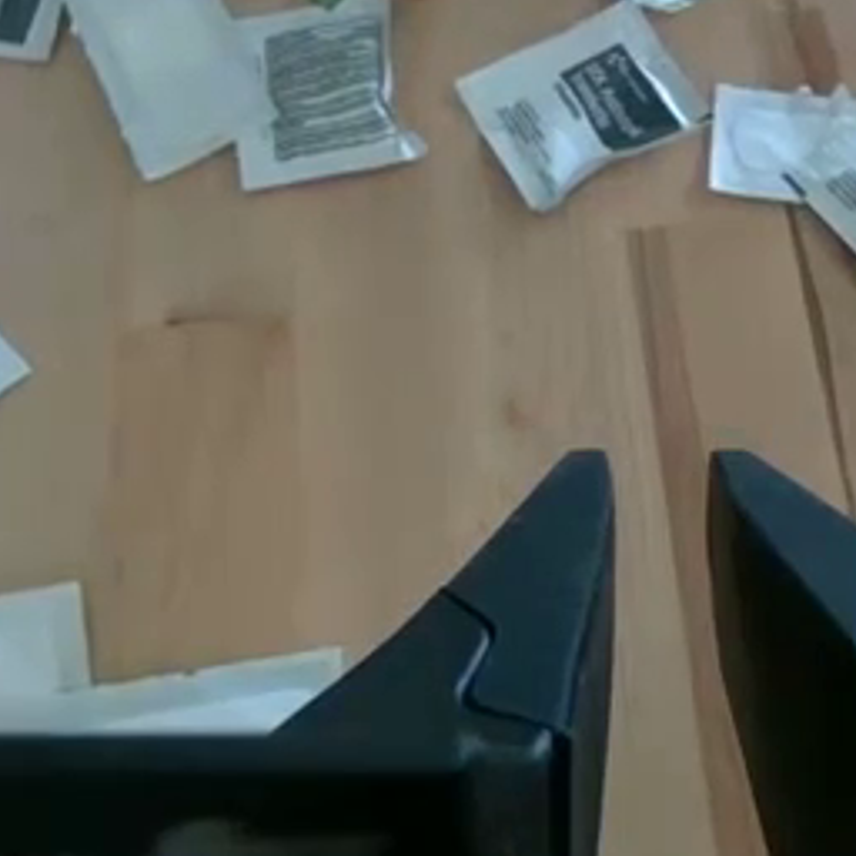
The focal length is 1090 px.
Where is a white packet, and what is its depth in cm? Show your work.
Position in the image: (590, 98)
Opposite edges: (496, 149), (670, 55)
Span in pixels = sqrt((670 - 496)^2 + (149 - 55)^2) = 198 px
Actual span: about 5.5 cm
Distance = focal length * actual span / span in pixels = 1090 * 5.5 / 198 = 30.3 cm
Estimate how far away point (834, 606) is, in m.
0.073
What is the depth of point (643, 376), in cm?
27.6
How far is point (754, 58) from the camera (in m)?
0.310
